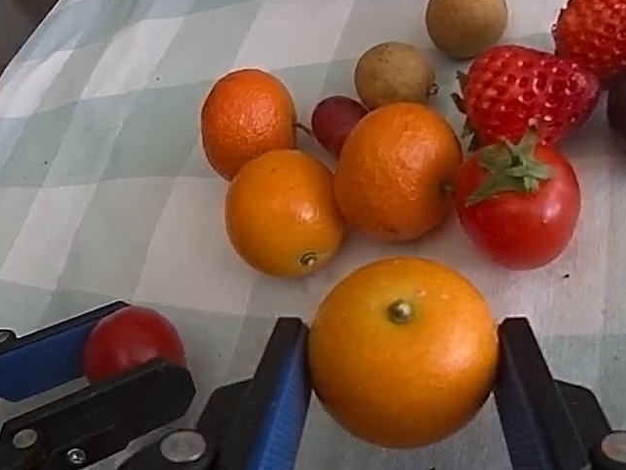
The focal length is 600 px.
(1) If the orange fruit at (405, 344) and the red fruit at (606, 26) were slid sideways until both sat on one line of sight from the camera, which would be hidden behind the other, the red fruit at (606, 26) or the orange fruit at (405, 344)?
Solution: The red fruit.
(2) Were both items moved onto the same ray from the camera without changing their distances, which would be the occluder, the orange fruit at (405, 344) or the red fruit at (606, 26)?
Solution: The orange fruit.
(3) To reach the orange fruit at (405, 344) starting at the red fruit at (606, 26), which would be the wrong way to move in the image, left or right?
Solution: Right.
(4) Trimming the image from the top edge downward, which of the orange fruit at (405, 344) or the red fruit at (606, 26) stays visible longer?
Solution: The orange fruit.
